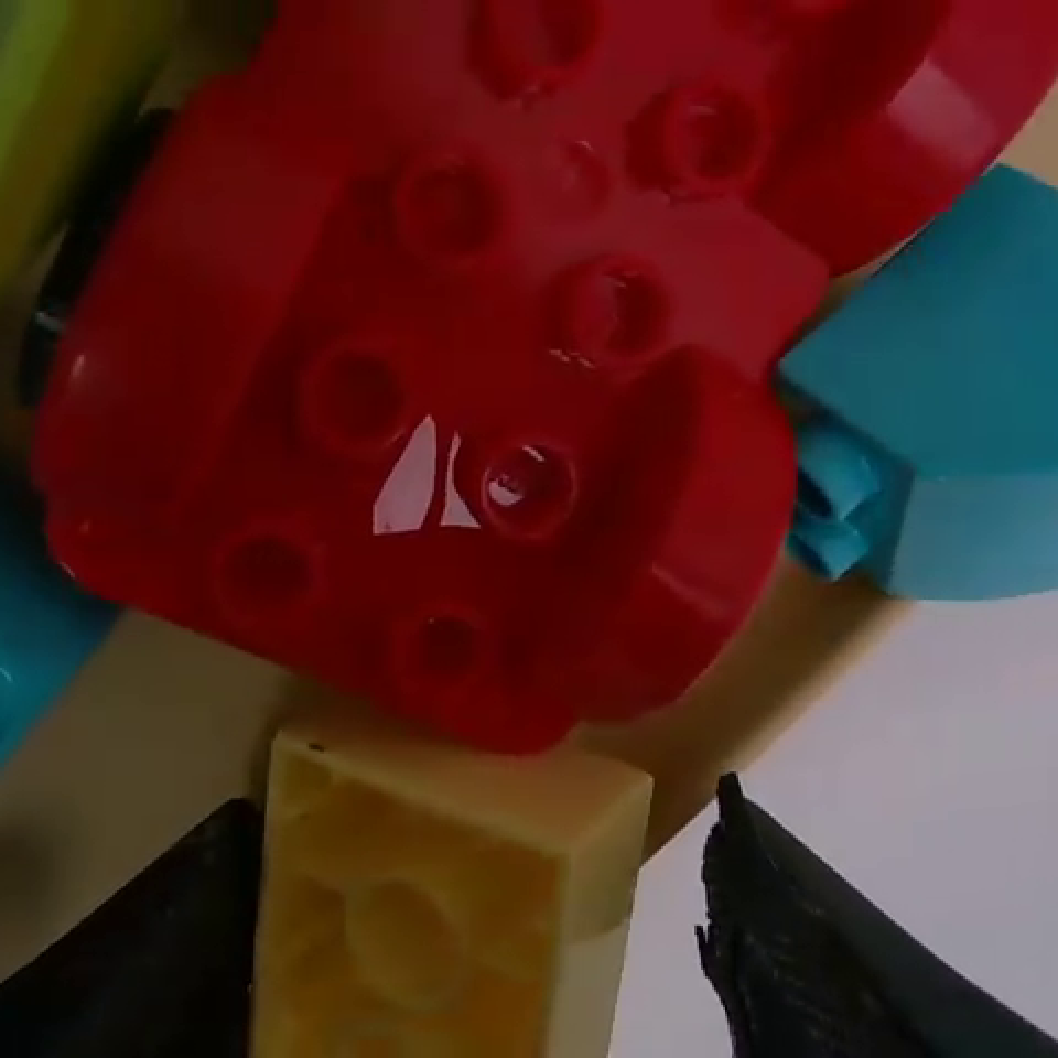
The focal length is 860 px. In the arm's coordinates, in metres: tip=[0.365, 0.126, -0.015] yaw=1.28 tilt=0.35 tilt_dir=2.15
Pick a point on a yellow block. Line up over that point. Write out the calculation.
Yellow block: at (413, 940)
Where the gripper would land: (481, 849)
Error right in the picture ~ -0.011 m
Error up in the picture ~ 0.004 m
Picture right, in the arm's axes = (cos(yaw), sin(yaw)) = (cos(1.28), sin(1.28)) = (0.287, 0.958)
Picture up, in the arm's axes = (-sin(yaw), cos(yaw)) = (-0.958, 0.287)
Move = error right * picture right + error up * picture up = -0.011 * (0.287, 0.958) + 0.004 * (-0.958, 0.287) = (-0.007, -0.009) m
New position = tip + move = (0.365, 0.126) + (-0.007, -0.009) = (0.358, 0.117) m
Distance to move = sqrt((-0.007)**2 + (-0.009)**2) = 0.011 m
Lined up before the move (within 0.02 m)? 0.011 < 0.02, so yes
